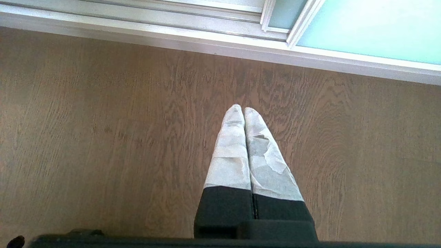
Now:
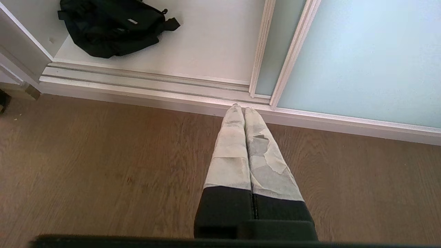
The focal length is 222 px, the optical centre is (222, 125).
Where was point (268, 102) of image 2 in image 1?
[285, 39]
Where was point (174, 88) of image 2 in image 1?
[161, 18]
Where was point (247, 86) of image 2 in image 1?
[258, 14]
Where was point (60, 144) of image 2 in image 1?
[35, 93]
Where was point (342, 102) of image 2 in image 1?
[388, 42]
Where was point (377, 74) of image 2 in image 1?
out of view
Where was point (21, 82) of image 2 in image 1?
out of view
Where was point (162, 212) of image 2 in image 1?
[159, 169]
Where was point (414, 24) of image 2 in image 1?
out of view
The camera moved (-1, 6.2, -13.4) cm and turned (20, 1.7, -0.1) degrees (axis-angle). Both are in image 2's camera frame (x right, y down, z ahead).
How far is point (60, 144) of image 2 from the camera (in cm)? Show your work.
In image 1: (35, 93)
Lens distortion: small
Without the rotation = (35, 93) rotated by (-20, -1.7, 0.1) degrees = (21, 171)
Disparity in x = 21 - 60 = -39 px
Pixels from centre = 21 - 222 = -201 px
Depth = (focal length × move right - pixels from centre × move ahead) / disparity = (222 × (-1) - (-201) × (-13.4)) / (-39) = (-222 - 2693.4) / (-39) = -2915.4 / (-39) = 74.8 cm
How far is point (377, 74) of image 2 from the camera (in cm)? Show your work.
In image 1: out of view, so can't triangulate
Depth ≈ 53.0 cm
